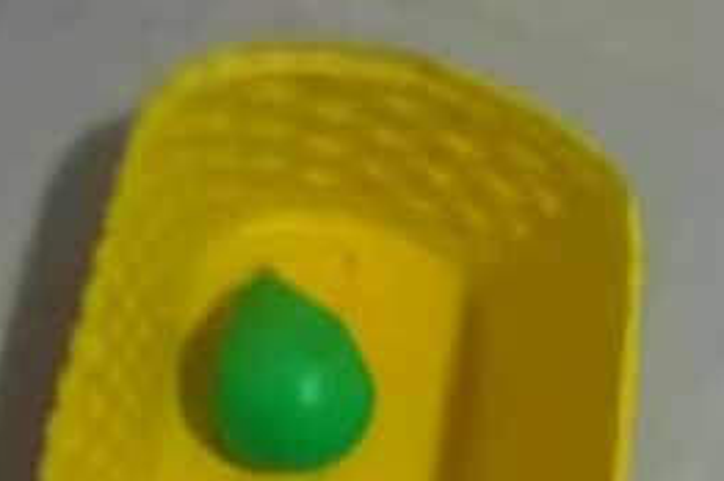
(1) How broad is the pear? Reply in plain English.
Solution: roughly 0.060 metres
(2) How far away from the viewer does the pear sit? Reply in plain English.
Solution: Estimated at 0.401 metres.
